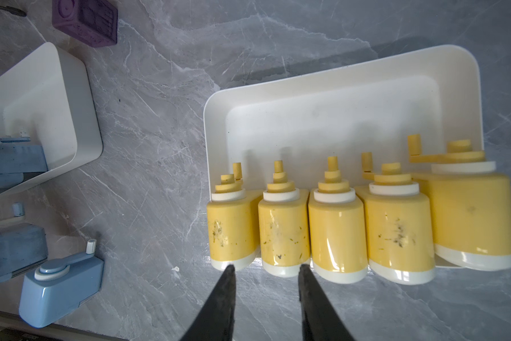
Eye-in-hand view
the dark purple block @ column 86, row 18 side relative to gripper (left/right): Left
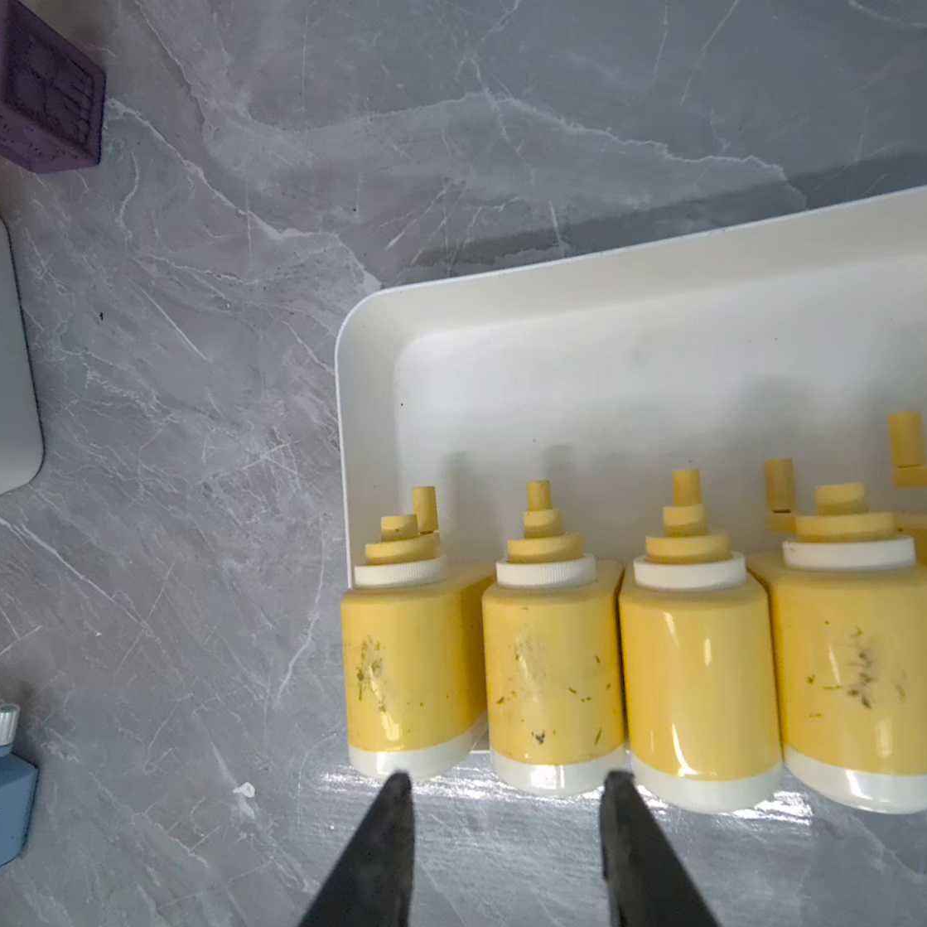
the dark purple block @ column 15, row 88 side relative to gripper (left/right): Left
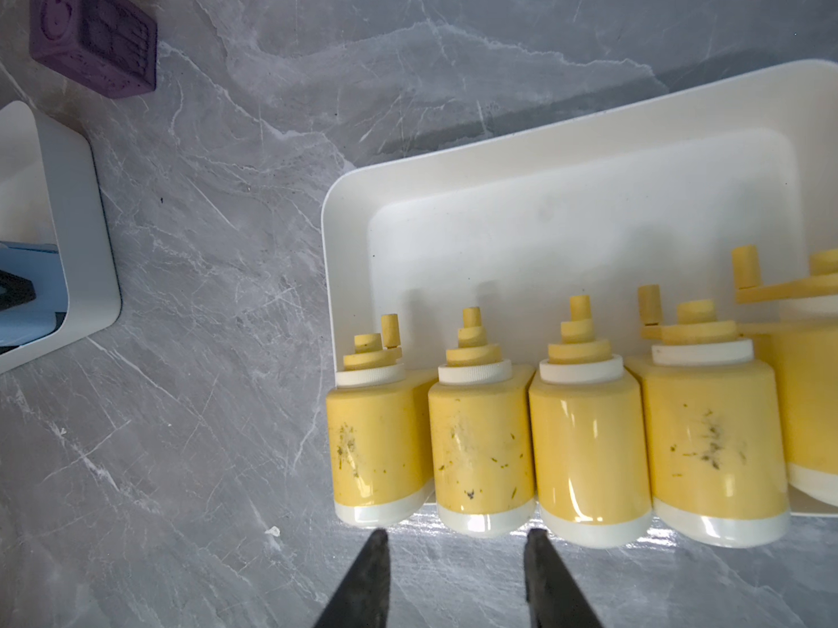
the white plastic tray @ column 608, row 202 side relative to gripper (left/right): Right
